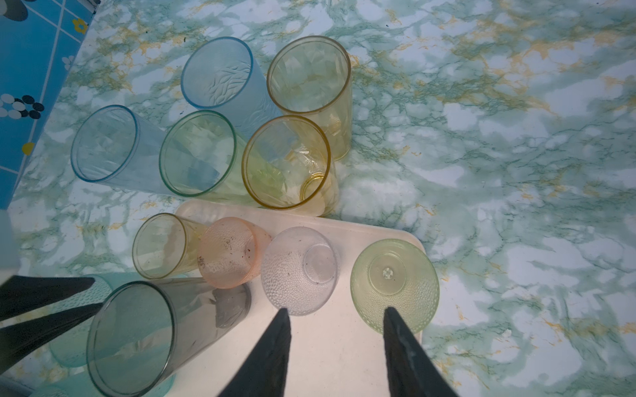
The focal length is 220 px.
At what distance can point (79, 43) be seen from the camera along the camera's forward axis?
0.497m

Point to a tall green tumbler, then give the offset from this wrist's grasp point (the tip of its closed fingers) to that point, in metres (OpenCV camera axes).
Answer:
(198,153), offset (-0.152, -0.091, 0.153)

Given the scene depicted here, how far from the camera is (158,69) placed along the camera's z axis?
1.457ft

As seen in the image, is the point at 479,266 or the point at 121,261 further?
the point at 121,261

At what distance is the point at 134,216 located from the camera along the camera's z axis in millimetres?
378

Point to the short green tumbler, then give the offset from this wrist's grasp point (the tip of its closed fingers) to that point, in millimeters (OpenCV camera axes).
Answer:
(394,285), offset (53, 27, 102)

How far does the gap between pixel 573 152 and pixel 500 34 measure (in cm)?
19.5

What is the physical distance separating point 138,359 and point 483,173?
1.362 feet

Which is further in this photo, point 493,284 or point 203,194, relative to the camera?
point 493,284

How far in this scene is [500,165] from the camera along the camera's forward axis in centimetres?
30.0

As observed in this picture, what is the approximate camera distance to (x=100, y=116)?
0.829 feet

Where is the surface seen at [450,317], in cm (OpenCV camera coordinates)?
(13.9, 14.3, 27.2)

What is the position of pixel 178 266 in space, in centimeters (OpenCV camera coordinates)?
(-18.1, 8.0, 25.5)

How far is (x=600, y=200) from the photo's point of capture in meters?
0.273

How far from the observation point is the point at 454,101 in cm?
33.0

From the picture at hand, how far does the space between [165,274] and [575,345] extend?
0.469 m

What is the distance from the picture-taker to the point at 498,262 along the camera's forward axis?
276mm

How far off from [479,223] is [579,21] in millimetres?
327

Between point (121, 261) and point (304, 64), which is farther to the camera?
point (121, 261)
